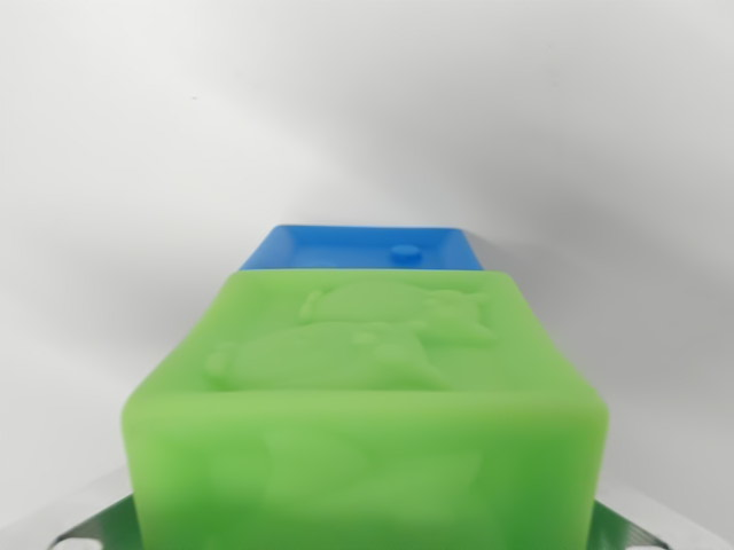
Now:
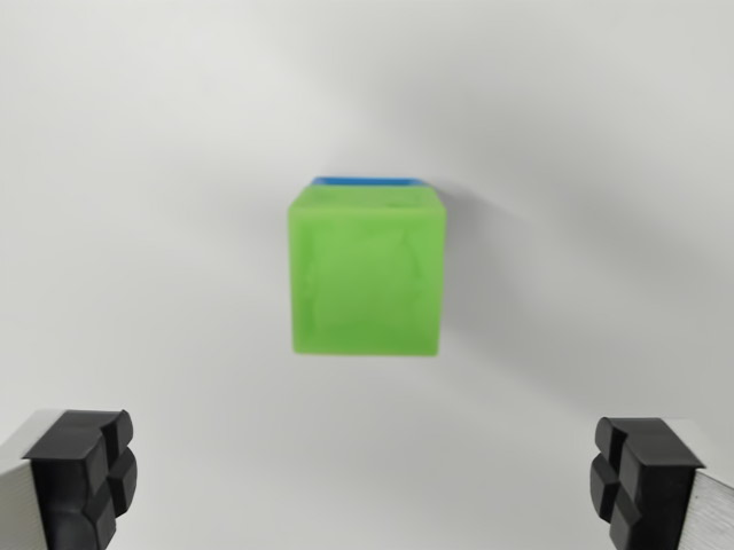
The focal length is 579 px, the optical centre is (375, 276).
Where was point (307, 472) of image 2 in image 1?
out of view
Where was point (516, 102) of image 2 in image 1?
[651, 91]
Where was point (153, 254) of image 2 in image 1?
out of view
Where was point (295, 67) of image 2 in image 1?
[236, 23]
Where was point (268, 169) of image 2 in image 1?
[193, 211]
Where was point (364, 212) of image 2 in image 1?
[362, 406]
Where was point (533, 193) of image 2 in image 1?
[672, 254]
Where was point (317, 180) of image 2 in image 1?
[282, 229]
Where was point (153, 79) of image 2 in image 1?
out of view
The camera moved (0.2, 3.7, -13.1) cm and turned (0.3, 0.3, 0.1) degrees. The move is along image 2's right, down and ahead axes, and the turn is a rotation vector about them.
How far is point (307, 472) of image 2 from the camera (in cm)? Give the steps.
Same point in image 1: out of view, so can't triangulate
Depth by eye ≈ 34.4 cm
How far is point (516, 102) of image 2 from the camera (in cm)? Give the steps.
Same point in image 1: (651, 91)
Lens distortion: small
Without the rotation = (651, 91) rotated by (-0.3, -0.3, -0.1) degrees = (647, 94)
Parallax in x = 647 - 516 = 131 px
Pixels from centre = 647 - 375 = 272 px
Depth = (focal length × move right - pixels from centre × move ahead) / parallax = (579 × 0.2 - 272 × (-13.1)) / 131 = (115.8 - (-3563.2)) / 131 = 3679 / 131 = 28.1 cm
